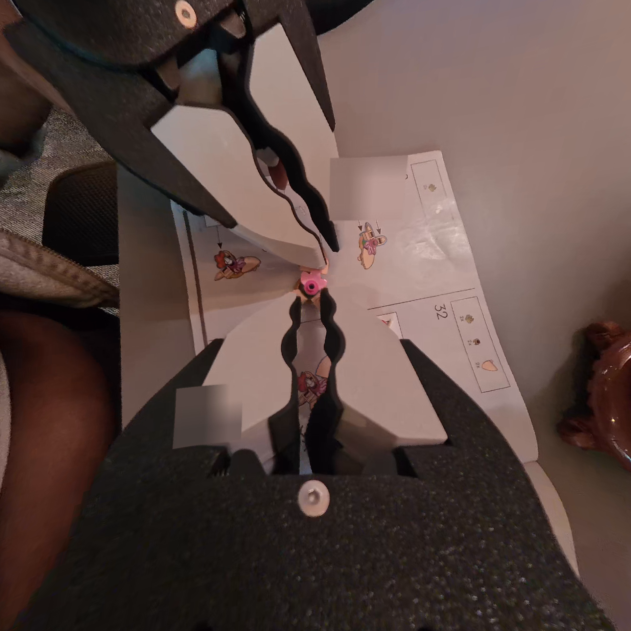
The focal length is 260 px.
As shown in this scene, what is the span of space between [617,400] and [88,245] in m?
0.363

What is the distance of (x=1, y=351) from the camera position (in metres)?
0.167

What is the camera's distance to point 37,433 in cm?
14.8

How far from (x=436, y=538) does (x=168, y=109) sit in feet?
0.445

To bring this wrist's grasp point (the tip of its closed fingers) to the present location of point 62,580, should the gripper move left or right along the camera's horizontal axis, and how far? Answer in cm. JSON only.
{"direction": "left", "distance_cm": 3.9}

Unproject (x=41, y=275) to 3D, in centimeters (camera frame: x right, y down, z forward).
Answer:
(-20.9, -3.0, 20.2)

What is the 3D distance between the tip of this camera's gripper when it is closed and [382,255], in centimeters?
5.7

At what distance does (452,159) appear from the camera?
17.9cm

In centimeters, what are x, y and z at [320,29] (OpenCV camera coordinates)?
(0.4, -21.0, 19.4)

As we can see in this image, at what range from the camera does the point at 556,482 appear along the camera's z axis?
144 millimetres

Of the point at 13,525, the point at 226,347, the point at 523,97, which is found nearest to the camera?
the point at 226,347

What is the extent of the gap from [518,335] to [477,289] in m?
0.035

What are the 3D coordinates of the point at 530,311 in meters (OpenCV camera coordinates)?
(0.130, -0.002, 0.161)

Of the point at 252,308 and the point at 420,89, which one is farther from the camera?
the point at 420,89

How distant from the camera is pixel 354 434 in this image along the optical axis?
0.225 feet

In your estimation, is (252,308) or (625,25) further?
(625,25)

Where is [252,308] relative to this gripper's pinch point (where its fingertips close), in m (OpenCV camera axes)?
(-0.036, 0.006, 0.016)

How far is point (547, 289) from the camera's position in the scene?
6.42 inches

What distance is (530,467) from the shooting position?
142 millimetres

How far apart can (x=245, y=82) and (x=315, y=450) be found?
169 millimetres

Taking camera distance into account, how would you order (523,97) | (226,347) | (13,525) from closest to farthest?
1. (226,347)
2. (13,525)
3. (523,97)

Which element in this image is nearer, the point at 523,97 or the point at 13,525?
the point at 13,525

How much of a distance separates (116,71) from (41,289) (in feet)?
0.667

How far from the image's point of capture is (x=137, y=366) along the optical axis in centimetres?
15.4

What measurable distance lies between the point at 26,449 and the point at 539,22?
0.441m

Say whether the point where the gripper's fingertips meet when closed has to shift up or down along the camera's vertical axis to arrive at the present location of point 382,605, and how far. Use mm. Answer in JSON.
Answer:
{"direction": "down", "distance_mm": 52}

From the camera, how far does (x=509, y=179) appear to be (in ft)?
0.578
